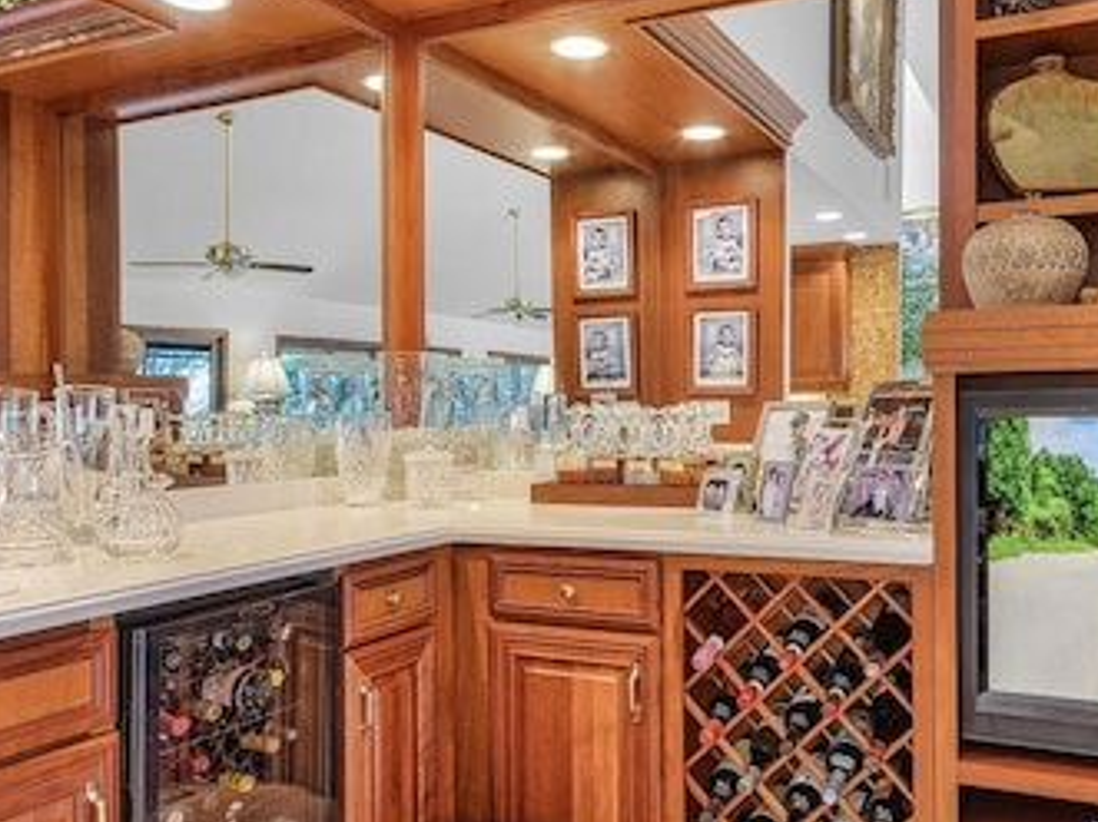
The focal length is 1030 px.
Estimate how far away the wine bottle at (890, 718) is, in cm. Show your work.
Endpoints: (874, 694), (905, 739)
Actual size ≈ 11.6 cm
Size in pixels = √((905 − 874)² + (739 − 694)²) = 55 px
Depth = focal length × actual size / size in pixels = 1030 × 11.6 / 55 = 217.2 cm
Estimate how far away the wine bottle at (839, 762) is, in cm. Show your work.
Endpoints: (843, 729), (835, 804)
Actual size ≈ 15.8 cm
Size in pixels = √((843 − 835)² + (804 − 729)²) = 75 px
Depth = focal length × actual size / size in pixels = 1030 × 15.8 / 75 = 217.0 cm
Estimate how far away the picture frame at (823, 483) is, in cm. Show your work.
Endpoints: (838, 423), (807, 530)
Actual size ≈ 25.4 cm
Size in pixels = √((838 − 807)² + (530 − 423)²) = 111 px
Depth = focal length × actual size / size in pixels = 1030 × 25.4 / 111 = 235.7 cm
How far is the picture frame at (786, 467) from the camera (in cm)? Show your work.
Endpoints: (804, 399), (758, 519)
Actual size ≈ 31.4 cm
Size in pixels = √((804 − 758)² + (519 − 399)²) = 129 px
Depth = focal length × actual size / size in pixels = 1030 × 31.4 / 129 = 250.7 cm
